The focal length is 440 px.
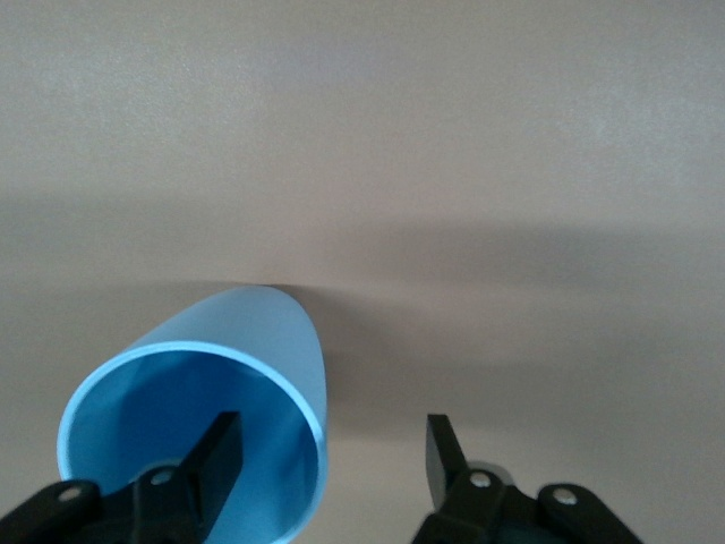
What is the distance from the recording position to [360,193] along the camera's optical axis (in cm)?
21.4

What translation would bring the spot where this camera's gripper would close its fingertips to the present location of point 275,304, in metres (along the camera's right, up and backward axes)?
(-0.028, 0.047, -0.026)

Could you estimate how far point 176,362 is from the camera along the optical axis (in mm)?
191

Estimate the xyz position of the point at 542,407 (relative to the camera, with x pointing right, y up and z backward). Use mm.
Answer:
(98, -74, -243)

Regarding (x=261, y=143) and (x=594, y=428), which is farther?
(x=594, y=428)

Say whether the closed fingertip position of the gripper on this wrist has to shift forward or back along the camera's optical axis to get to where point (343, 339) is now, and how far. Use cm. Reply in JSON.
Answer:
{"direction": "forward", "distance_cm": 6.8}

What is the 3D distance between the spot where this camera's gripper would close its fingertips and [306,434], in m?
0.016

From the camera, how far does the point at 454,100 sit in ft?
0.670

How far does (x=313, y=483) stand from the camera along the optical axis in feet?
0.447

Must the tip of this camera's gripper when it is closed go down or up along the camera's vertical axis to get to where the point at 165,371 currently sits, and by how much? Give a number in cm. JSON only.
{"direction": "up", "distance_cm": 1.9}

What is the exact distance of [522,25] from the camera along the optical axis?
197mm

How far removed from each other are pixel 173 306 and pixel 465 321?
15.2 centimetres

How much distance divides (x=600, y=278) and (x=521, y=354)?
5.7 cm

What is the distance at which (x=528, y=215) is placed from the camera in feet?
0.713

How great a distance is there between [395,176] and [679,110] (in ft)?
0.451

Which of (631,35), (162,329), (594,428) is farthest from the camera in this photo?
(594,428)

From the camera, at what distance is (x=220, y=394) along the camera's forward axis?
210 mm

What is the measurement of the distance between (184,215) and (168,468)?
0.439 ft

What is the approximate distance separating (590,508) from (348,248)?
0.151 m

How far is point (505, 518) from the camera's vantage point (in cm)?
10.3

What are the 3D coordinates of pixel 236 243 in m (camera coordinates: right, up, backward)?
(-0.065, 0.015, -0.219)

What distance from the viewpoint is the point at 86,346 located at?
0.233 metres

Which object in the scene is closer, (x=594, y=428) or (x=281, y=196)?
(x=281, y=196)

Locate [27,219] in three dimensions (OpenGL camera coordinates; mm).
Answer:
(-168, 27, -216)

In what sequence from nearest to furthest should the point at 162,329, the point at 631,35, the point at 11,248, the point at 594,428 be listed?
the point at 162,329 → the point at 631,35 → the point at 11,248 → the point at 594,428

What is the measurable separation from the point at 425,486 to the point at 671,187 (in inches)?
8.16
